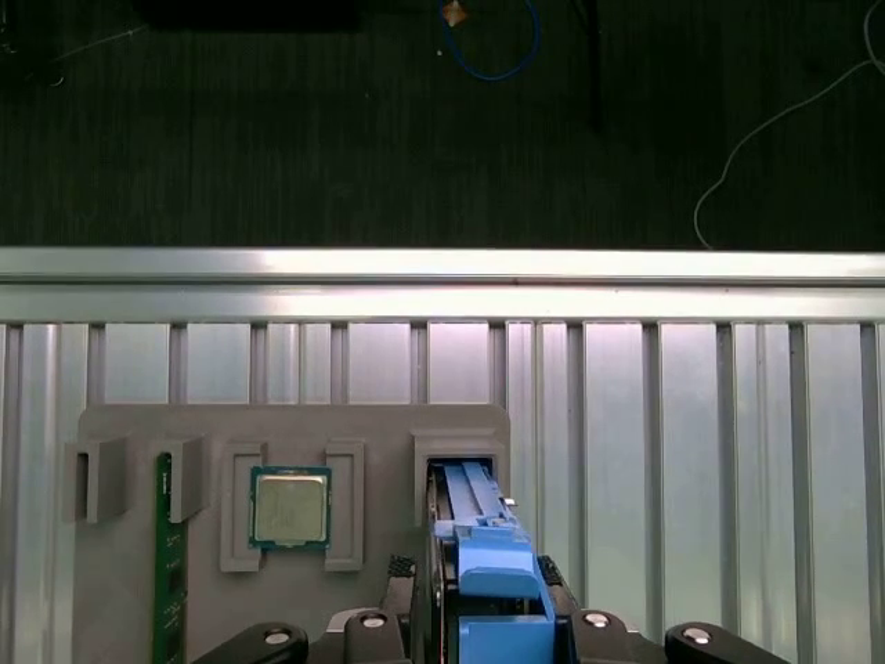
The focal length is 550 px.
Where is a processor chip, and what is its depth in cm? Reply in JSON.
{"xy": [288, 508], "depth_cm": 24.8}
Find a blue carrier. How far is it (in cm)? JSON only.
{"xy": [491, 560], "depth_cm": 12.8}
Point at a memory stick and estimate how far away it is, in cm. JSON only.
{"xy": [170, 583], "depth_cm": 24.1}
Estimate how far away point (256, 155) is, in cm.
108.6
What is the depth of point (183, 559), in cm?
25.3
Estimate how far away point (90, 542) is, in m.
0.255
